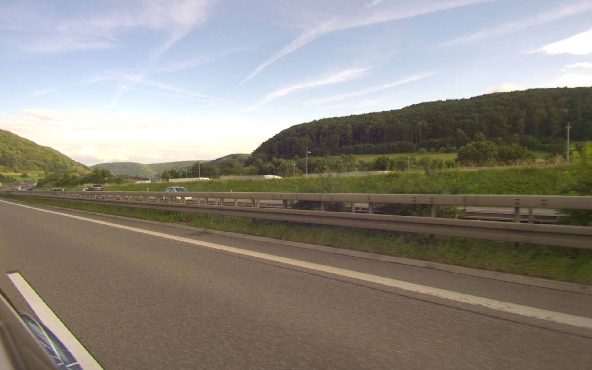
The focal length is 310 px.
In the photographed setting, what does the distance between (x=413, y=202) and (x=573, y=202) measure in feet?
7.67

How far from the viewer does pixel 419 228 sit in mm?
5825

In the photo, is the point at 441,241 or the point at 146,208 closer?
the point at 441,241

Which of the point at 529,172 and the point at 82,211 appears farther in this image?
the point at 529,172

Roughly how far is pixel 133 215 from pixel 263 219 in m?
9.17

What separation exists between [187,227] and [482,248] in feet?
29.2

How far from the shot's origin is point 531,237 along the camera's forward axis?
4.71m

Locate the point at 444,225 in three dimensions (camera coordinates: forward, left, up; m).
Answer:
(5.55, -2.76, -0.73)

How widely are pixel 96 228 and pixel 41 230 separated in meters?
1.98

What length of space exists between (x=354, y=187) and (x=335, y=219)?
2442 centimetres

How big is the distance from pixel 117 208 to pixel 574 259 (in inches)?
753

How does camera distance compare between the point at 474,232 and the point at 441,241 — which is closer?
the point at 474,232

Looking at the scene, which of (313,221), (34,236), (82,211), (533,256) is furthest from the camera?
(82,211)

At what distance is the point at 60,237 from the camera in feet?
31.6

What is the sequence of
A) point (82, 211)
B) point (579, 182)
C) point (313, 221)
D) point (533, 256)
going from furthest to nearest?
point (82, 211), point (313, 221), point (579, 182), point (533, 256)

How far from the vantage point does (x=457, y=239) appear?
5.95 meters

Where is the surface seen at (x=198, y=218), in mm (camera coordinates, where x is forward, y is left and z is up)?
(12251, 3717, -1333)

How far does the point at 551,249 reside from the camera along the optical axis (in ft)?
16.2

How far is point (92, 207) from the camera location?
62.0 feet

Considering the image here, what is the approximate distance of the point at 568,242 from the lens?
4459mm

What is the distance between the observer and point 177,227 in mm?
10998

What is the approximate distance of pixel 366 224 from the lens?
6533 mm

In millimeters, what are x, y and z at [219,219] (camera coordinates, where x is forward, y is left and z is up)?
(10635, 2470, -1183)
